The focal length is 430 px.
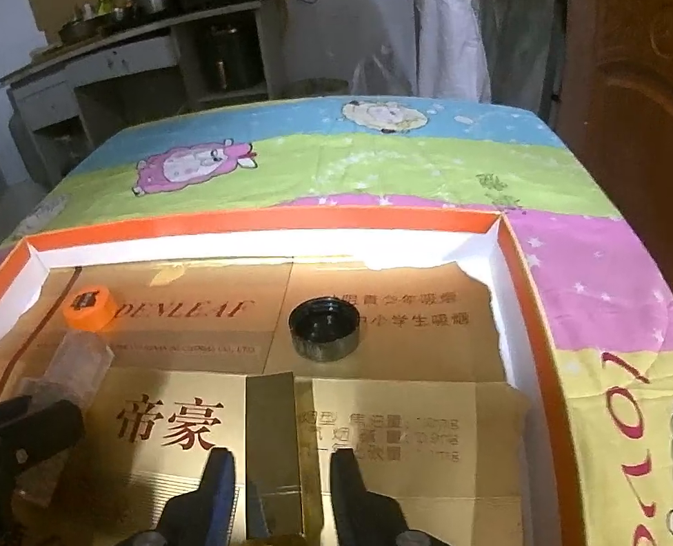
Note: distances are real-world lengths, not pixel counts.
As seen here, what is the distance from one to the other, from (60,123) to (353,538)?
2.135 metres

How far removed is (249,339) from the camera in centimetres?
19.0

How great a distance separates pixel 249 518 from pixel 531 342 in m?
0.126

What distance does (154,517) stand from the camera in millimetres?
125

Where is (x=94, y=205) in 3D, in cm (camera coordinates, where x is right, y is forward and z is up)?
(-21.1, 33.3, 6.8)

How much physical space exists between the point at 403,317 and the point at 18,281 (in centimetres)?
24.4

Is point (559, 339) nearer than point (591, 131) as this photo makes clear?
Yes

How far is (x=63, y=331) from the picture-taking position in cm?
20.5

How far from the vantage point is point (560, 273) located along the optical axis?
0.228 metres

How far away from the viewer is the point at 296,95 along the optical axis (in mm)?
1719

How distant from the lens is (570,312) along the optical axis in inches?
8.01

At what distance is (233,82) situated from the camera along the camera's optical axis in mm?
1557

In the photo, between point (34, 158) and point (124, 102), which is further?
point (34, 158)

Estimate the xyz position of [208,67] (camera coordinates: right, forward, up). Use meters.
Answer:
(-0.476, 1.518, 0.849)

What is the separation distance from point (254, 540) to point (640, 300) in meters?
0.244

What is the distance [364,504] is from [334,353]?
3.60 inches

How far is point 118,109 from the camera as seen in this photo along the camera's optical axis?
5.408 feet

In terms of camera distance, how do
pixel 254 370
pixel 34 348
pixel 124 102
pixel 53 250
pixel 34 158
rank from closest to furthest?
pixel 254 370
pixel 34 348
pixel 53 250
pixel 124 102
pixel 34 158

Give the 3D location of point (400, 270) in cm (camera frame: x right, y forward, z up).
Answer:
(3.4, 22.3, 0.2)

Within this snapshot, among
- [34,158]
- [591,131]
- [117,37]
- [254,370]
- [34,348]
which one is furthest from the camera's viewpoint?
[34,158]

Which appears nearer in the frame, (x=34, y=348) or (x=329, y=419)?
(x=329, y=419)

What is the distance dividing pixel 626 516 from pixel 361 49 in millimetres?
2036

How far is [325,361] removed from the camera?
0.578 ft
